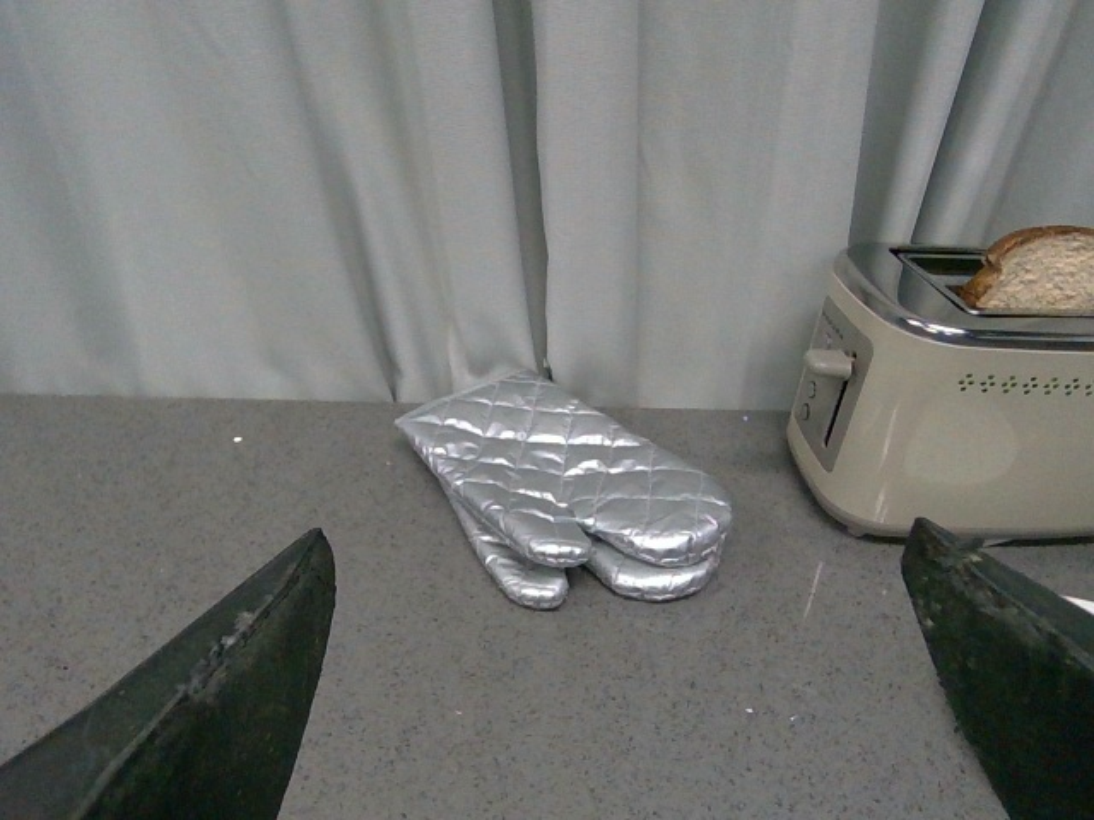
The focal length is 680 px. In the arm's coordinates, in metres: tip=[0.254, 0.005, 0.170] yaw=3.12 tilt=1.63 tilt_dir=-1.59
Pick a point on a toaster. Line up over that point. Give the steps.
Toaster: at (944, 410)
Spot straight below the gripper: below the picture
Gap right in the picture ≈ 0.256 m
Gap up in the picture ≈ 0.320 m
Picture right, in the arm's axes = (cos(yaw), sin(yaw)) = (cos(3.12), sin(3.12)) = (-1.000, 0.022)
Picture up, in the arm's axes = (-sin(yaw), cos(yaw)) = (-0.022, -1.000)
Move = gap right * picture right + gap up * picture up = 0.256 * (-1.000, 0.022) + 0.320 * (-0.022, -1.000) = (-0.263, -0.314) m
Target = tip + move = (0.254, 0.005) + (-0.263, -0.314) = (-0.009, -0.309) m
Length of the move = sqrt((-0.263)^2 + (-0.314)^2) = 0.410 m
Lined up before moving (within 0.02 m)? 0.410 >= 0.02, so no
